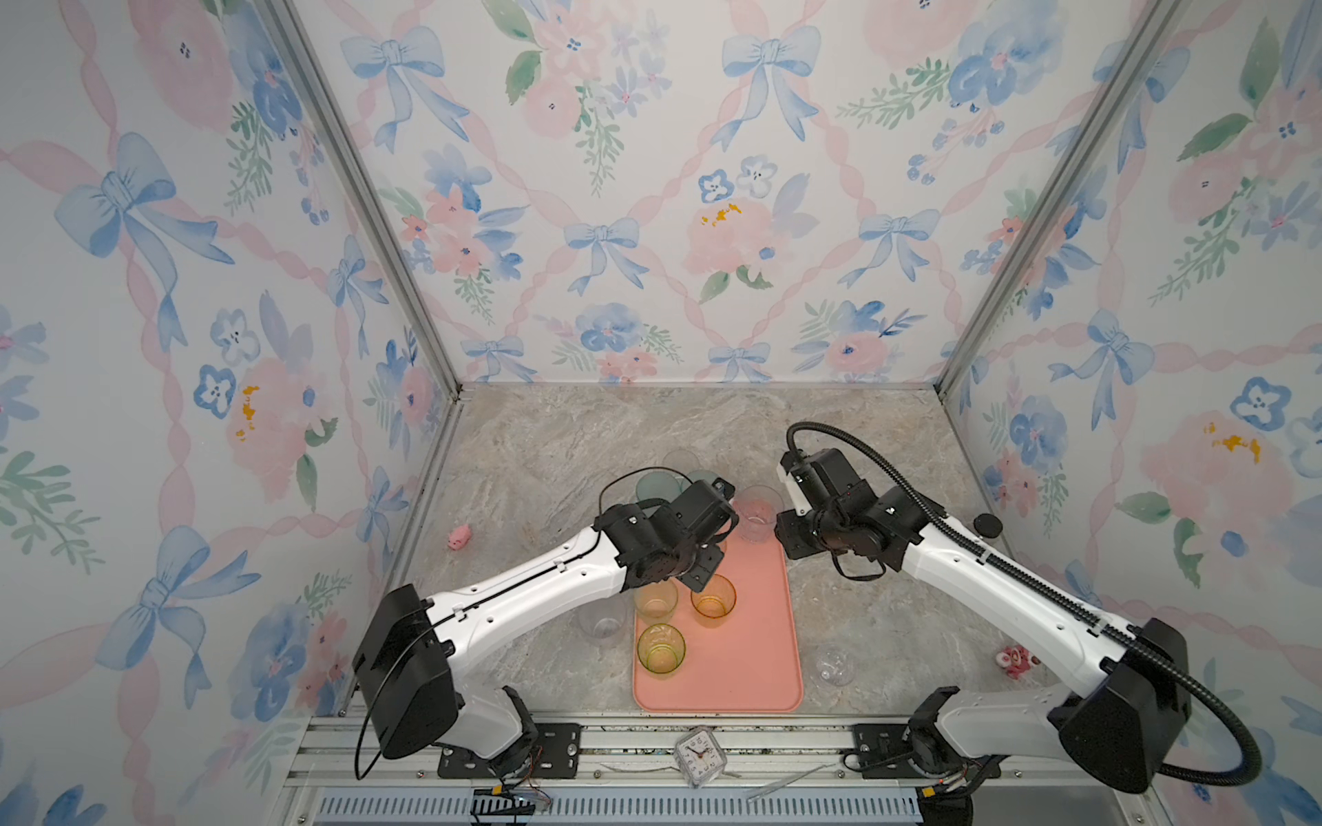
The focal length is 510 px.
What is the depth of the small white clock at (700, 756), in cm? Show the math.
True span ≈ 7.2 cm
Endpoints: (677, 767), (722, 744)
Span in pixels = √((722 - 677)² + (767 - 744)²) = 51 px
Distance = focal length × true span / span in pixels = 510 × 7.2 / 51 = 72.0 cm
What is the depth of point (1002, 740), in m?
0.563
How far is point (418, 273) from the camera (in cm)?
104.5
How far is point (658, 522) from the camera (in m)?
0.600
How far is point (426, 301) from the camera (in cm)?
109.9
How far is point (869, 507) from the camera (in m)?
0.572
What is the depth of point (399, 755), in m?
0.438
